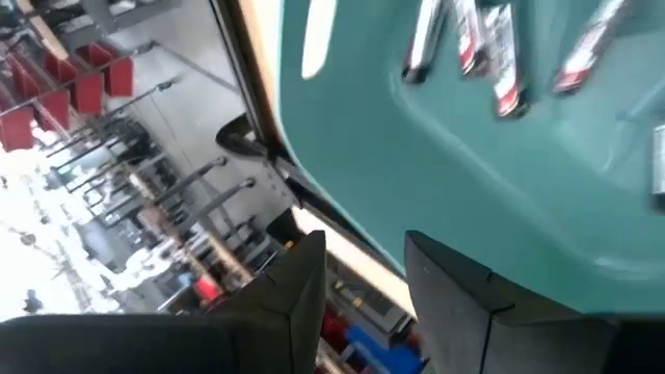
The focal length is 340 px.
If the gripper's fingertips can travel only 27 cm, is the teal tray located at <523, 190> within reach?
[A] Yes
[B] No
[A]
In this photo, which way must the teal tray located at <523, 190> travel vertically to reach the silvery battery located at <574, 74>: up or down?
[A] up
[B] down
[A]
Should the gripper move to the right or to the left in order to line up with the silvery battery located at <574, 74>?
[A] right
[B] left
[A]
